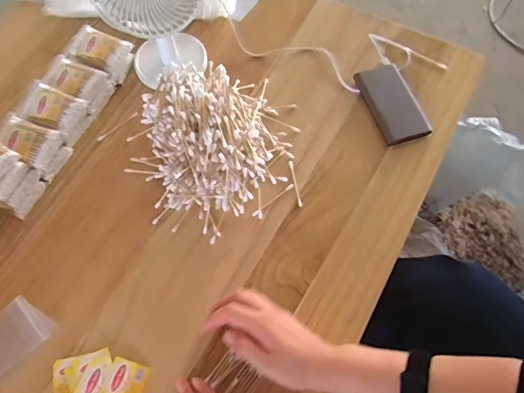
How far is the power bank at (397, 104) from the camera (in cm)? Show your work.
Edges: (373, 67), (411, 140)
Actual size ≈ 12.1 cm
Apparent size = sqrt((411 - 373)^2 + (140 - 67)^2) = 82 px
Focal length ≈ 430 px
Depth = focal length * actual size / apparent size = 430 * 12.1 / 82 = 63.5 cm
